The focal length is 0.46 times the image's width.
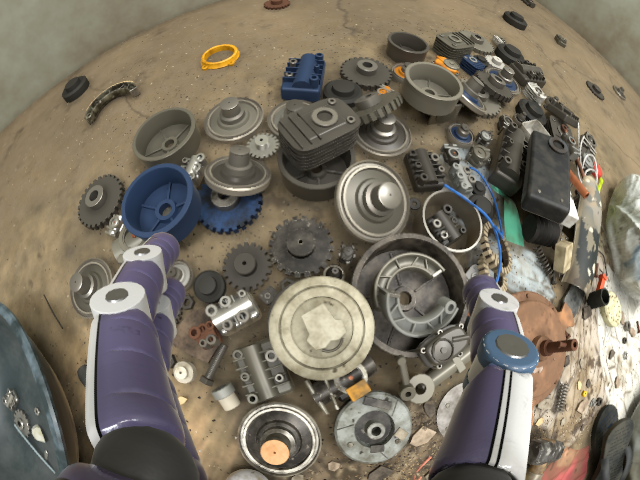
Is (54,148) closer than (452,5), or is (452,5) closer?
(54,148)

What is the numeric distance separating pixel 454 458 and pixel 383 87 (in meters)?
0.585

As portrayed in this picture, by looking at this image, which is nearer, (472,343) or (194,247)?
(472,343)

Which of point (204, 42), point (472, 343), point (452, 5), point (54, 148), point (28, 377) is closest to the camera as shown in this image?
point (472, 343)

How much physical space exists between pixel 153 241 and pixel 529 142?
569 millimetres

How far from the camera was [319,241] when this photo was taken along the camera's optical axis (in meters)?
0.408

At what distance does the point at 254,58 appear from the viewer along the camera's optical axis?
0.573 m

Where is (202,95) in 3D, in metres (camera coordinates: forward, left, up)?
(0.525, 0.245, 0.301)

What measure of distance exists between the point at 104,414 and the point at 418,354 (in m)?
0.333

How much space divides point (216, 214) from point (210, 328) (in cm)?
16.8

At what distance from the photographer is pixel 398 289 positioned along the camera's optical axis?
0.383 metres

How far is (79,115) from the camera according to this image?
520mm

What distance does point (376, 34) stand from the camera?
63.0 cm

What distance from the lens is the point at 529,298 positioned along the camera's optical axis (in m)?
0.372

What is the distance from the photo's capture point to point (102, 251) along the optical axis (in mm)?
399

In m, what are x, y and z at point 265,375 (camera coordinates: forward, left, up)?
(0.318, 0.065, -0.161)

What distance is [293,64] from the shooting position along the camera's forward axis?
1.646 feet

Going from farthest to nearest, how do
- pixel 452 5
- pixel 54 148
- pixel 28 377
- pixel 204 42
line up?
pixel 452 5 > pixel 204 42 > pixel 54 148 > pixel 28 377

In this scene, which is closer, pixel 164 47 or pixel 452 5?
pixel 164 47

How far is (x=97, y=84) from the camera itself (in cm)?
56.3

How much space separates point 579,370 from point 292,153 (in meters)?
0.619

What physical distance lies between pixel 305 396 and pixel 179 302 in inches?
11.16

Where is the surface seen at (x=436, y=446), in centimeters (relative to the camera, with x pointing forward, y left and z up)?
(31.3, -16.2, -28.7)
